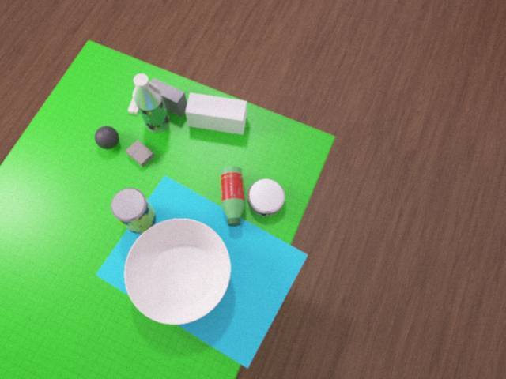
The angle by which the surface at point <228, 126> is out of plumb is 0 deg.
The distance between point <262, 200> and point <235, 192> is 7cm.
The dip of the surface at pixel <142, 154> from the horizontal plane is 0 deg.
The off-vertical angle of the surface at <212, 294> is 39 deg.
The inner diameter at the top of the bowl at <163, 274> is 21cm.
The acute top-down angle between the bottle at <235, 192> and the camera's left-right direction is 86 deg.
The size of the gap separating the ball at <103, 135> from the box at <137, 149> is 3cm.
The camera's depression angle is 70 deg.
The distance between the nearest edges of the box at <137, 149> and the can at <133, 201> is 9cm.
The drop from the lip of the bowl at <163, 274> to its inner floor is 7cm.
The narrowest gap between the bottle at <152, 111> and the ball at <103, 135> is 7cm.
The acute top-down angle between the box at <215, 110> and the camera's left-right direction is 9 deg.
